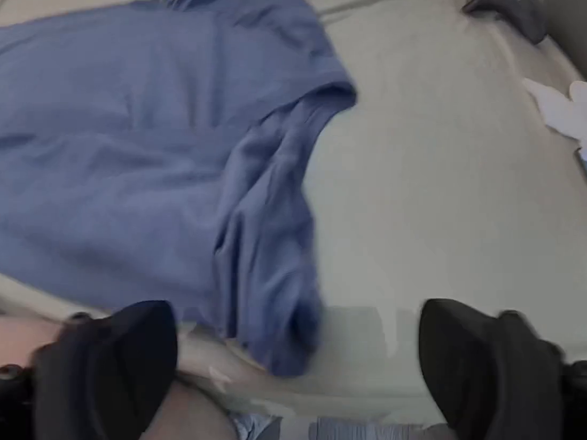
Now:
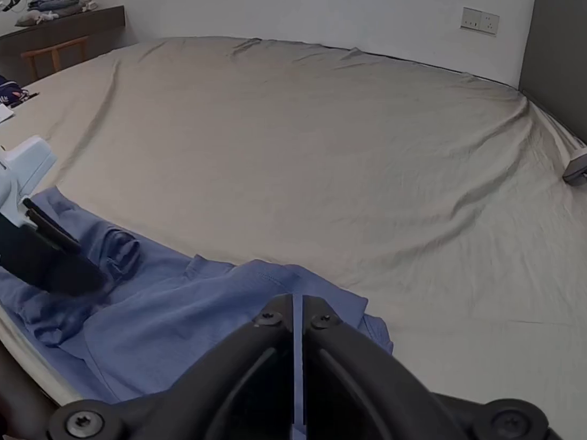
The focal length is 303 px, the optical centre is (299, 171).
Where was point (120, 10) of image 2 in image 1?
out of view
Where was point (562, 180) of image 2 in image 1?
[461, 11]
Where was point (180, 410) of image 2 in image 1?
on the gripper
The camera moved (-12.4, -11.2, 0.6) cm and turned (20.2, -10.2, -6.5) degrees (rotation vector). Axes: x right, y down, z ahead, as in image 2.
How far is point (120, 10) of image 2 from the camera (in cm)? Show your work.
Same point in image 1: out of view, so can't triangulate
Depth ≈ 153.3 cm
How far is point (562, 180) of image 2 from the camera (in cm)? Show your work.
Same point in image 1: (461, 11)
Lens distortion: too large to triangulate
Depth ≈ 45.7 cm
